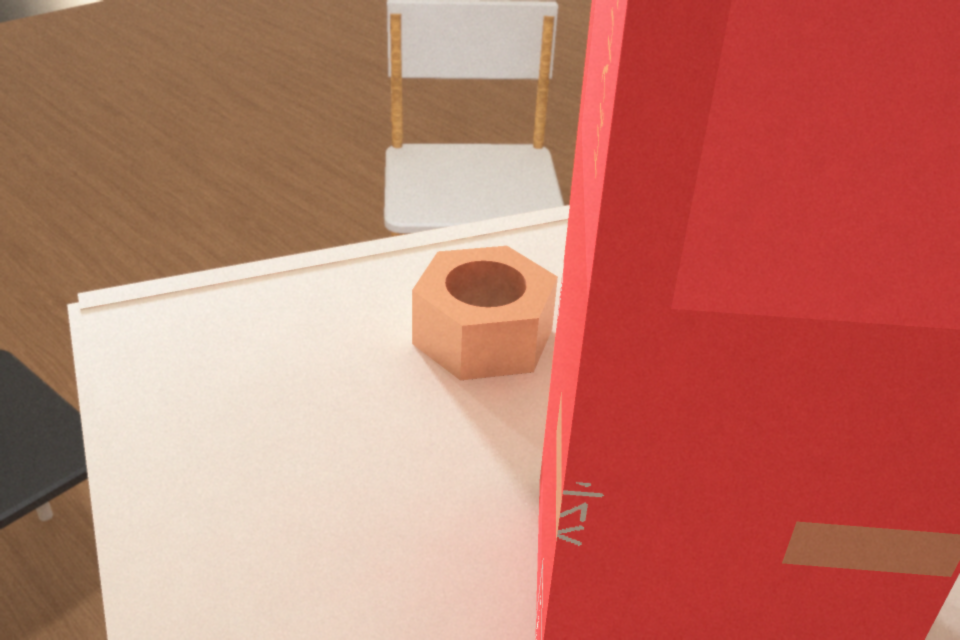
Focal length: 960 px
The surface at 88,518 is how far from the camera?
[A] 321.8 cm
[B] 138.7 cm
[C] 211.3 cm
-> C
Hey, which is nearer the camera, the nut near 483,330 or the surface at 205,554?
[A] the surface at 205,554
[B] the nut near 483,330
-> A
Between the surface at 926,365 and the nut near 483,330, how far is it?
[A] 14.9 cm
[B] 25.2 cm
-> A
